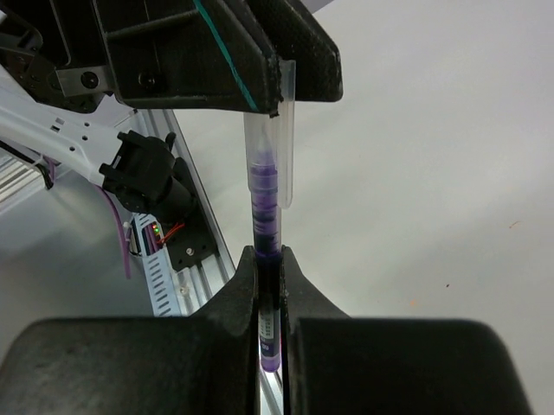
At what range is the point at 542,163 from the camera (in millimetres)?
375

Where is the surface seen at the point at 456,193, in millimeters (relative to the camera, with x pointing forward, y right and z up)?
(394, 212, 18)

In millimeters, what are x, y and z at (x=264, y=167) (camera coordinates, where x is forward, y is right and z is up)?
(100, -3, 12)

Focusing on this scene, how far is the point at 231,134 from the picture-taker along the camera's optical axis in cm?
57.1

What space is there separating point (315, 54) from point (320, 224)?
35.2 cm

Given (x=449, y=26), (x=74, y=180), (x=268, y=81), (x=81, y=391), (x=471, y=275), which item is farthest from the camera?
(x=74, y=180)

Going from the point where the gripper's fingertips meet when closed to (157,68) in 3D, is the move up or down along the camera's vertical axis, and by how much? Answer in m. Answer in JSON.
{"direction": "up", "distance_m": 0.069}

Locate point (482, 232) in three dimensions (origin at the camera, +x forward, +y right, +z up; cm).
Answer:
(36.4, 22.5, -2.6)

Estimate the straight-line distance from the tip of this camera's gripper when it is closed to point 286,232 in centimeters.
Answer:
30.2

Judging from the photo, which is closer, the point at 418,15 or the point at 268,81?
the point at 268,81

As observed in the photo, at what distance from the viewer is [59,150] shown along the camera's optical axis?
373 mm

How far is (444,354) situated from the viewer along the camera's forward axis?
0.106 feet

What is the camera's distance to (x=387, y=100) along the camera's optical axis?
1.608ft

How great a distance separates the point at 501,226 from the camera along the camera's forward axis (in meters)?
0.360

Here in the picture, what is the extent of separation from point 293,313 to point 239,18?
0.070 meters

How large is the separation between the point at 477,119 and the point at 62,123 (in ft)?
1.634

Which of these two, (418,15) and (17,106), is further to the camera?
(418,15)

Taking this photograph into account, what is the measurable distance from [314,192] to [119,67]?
364mm

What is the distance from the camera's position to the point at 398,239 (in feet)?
1.290

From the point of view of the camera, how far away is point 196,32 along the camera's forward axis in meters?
0.091

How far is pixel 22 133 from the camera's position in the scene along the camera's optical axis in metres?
0.358

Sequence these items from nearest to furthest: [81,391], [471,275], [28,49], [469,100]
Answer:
[81,391], [28,49], [471,275], [469,100]

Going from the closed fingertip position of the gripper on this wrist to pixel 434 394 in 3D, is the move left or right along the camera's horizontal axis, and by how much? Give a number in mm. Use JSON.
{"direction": "right", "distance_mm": 16}

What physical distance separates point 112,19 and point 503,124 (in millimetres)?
451

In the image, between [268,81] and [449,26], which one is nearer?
[268,81]

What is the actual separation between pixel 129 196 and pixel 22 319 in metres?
0.335

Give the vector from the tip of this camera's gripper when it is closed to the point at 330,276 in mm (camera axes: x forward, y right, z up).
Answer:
(253, 67, -60)
